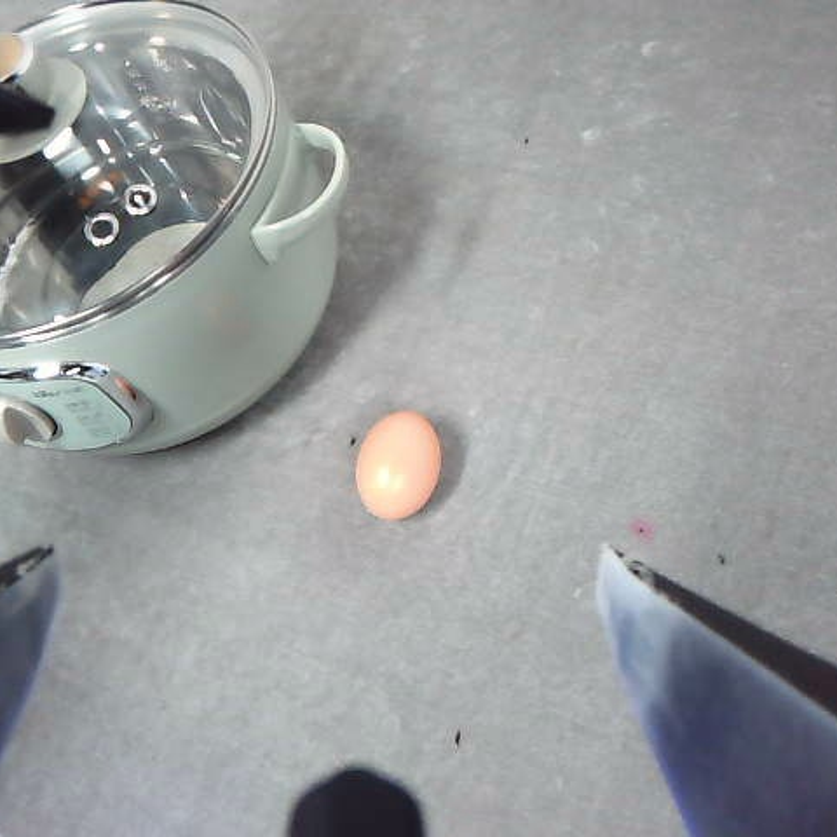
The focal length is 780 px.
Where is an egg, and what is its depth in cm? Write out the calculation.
Pixel: (400, 452)
Endpoints: (398, 412), (398, 518)
Size in pixels = 518 - 412 = 106 px
Actual size ≈ 5.5 cm
Distance = focal length * actual size / size in pixels = 780 * 5.5 / 106 = 40.5 cm
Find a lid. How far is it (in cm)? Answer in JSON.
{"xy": [2, 239], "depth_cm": 48.2}
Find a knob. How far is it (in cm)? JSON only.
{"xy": [16, 422], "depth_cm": 39.9}
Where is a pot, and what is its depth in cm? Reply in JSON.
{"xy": [107, 278], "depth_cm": 51.3}
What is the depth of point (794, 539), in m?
0.36
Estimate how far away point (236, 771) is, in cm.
37.5
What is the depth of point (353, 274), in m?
0.50
